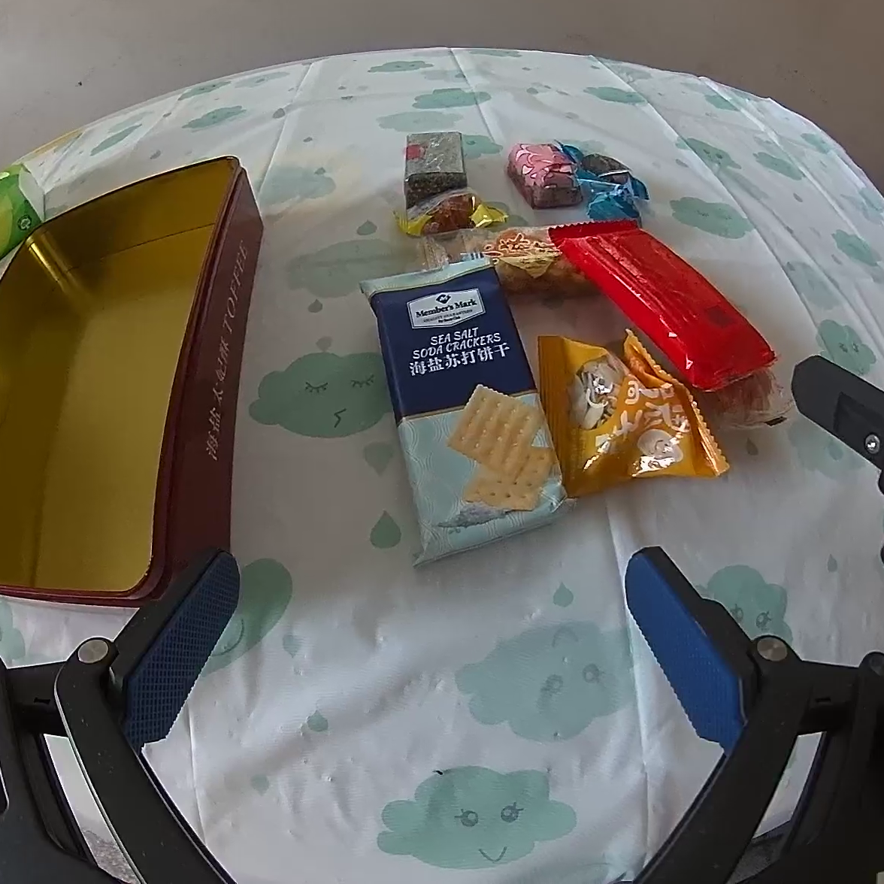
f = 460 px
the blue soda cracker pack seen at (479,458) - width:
0.05 metres.
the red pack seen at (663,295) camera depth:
0.18 metres.
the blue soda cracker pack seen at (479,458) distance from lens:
0.16 metres.
